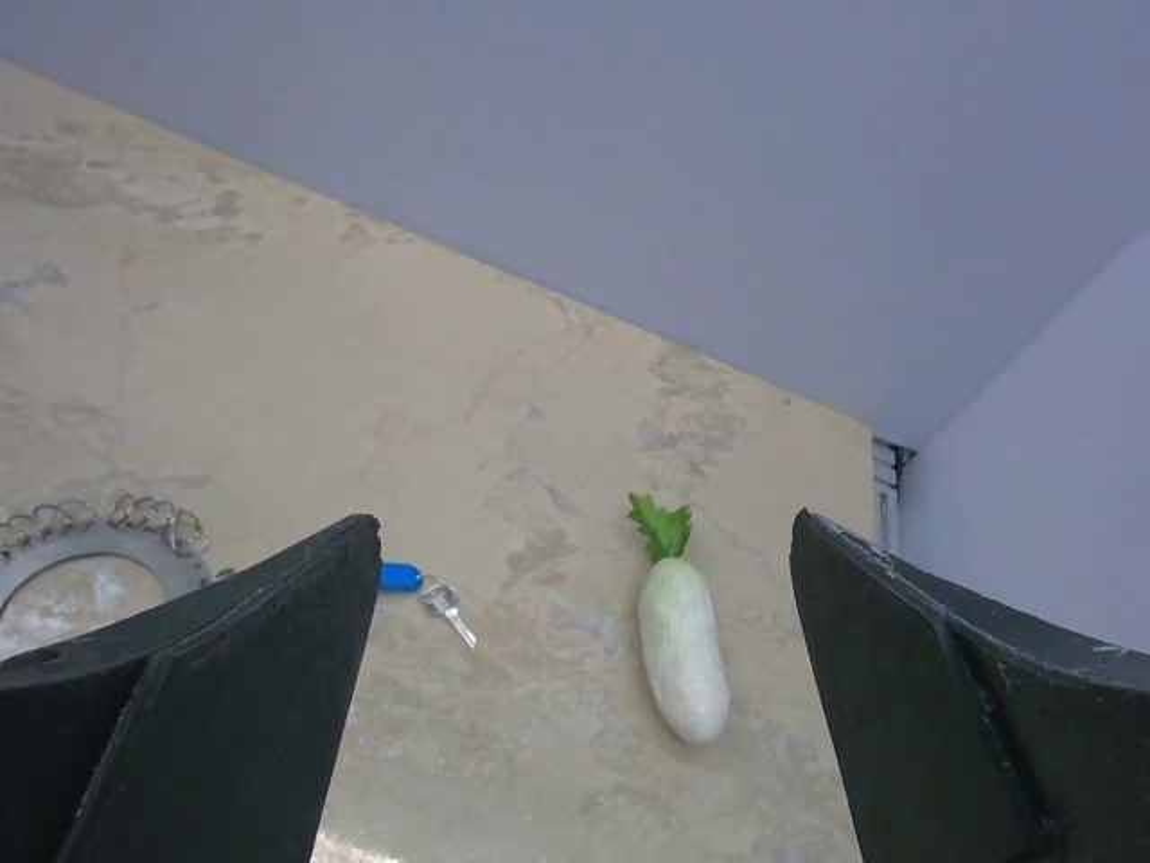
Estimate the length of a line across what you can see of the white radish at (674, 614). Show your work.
True size ~ 17.8 cm
Endpoints: (654, 503), (699, 744)
Apparent size = sqrt((699 - 654)**2 + (744 - 503)**2) = 245 px
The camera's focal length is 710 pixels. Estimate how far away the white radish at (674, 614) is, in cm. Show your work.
Distance from the camera = focal length * true size / apparent size = 710 * 17.8 / 245 = 51.6 cm
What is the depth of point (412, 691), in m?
0.45
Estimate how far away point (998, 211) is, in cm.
59.3
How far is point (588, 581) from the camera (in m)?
0.54
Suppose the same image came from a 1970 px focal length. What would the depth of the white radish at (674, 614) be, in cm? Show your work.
Distance from the camera = focal length * true size / apparent size = 1970 * 17.8 / 245 = 143.1 cm
